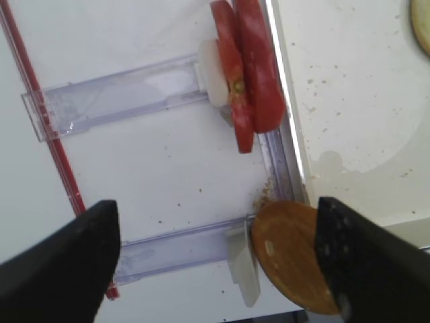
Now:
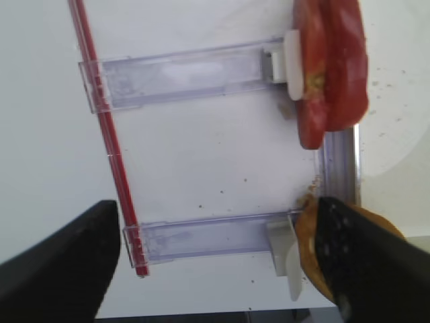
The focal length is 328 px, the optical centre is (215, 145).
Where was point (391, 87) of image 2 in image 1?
[324, 85]
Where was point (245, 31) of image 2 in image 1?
[177, 46]
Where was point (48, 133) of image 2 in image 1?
[2, 165]
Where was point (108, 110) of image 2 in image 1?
[56, 136]
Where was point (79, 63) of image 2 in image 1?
[22, 95]
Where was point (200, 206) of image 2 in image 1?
[160, 221]
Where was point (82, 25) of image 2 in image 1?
[21, 57]
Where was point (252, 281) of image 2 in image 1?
[223, 292]
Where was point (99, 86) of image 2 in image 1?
[45, 114]
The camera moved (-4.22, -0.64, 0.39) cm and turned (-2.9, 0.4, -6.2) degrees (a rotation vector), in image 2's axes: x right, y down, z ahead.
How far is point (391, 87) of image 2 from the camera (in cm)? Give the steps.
In image 1: (324, 85)
Lens distortion: small
Corrected for the turn = (324, 85) rotated by (2.9, -0.4, 6.2) degrees = (329, 80)
Disparity in x = 329 - 391 = -62 px
Pixels from centre = 329 - 215 = 114 px
Depth = (focal length * move right - pixels from centre * move ahead) / disparity = (328 * (-4.22) - 114 * 0.39) / (-62) = (-1384.16 - 44.46) / (-62) = -1428.62 / (-62) = 23.0 cm
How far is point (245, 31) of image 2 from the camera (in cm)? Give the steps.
In image 1: (177, 46)
Lens distortion: small
Corrected for the turn = (177, 46) rotated by (2.9, -0.4, 6.2) degrees = (186, 24)
Disparity in x = 186 - 245 = -59 px
Pixels from centre = 186 - 215 = -29 px
Depth = (focal length * move right - pixels from centre * move ahead) / disparity = (328 * (-4.22) - (-29) * 0.39) / (-59) = (-1384.16 - (-11.31)) / (-59) = -1372.85 / (-59) = 23.3 cm
